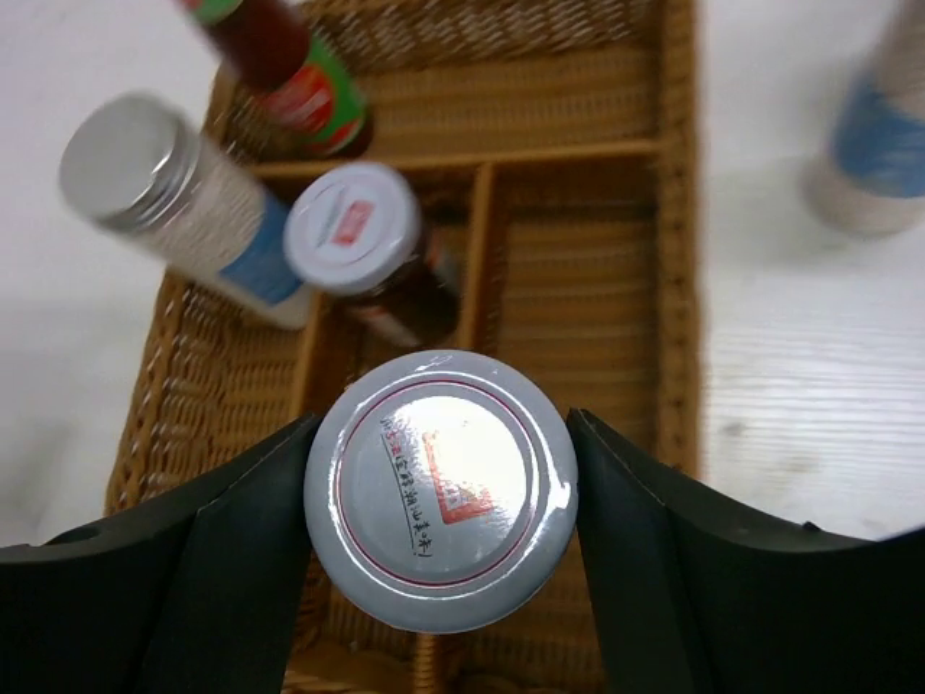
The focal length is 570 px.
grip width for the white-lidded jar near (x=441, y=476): 5.8 centimeters.
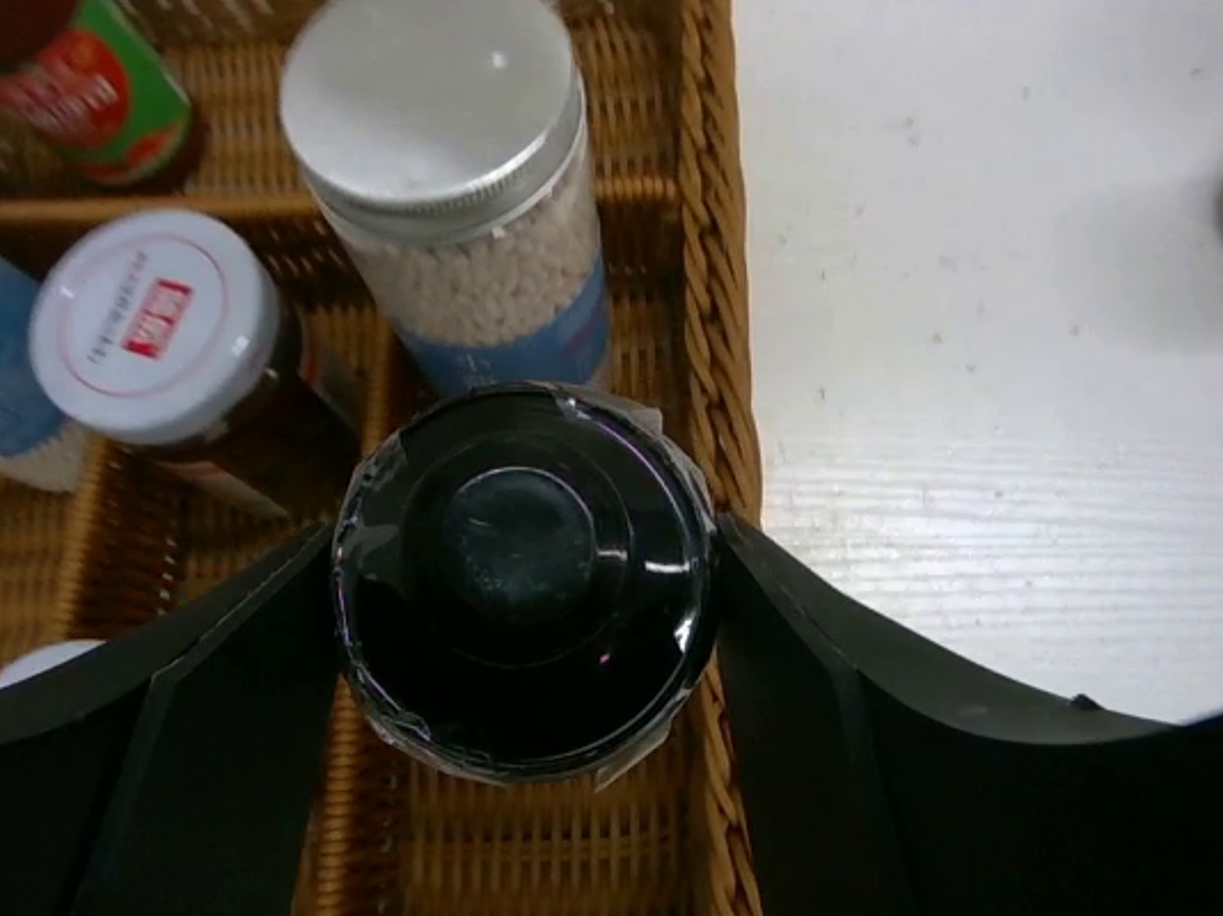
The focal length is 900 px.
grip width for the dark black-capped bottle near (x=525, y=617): 5.1 centimeters.
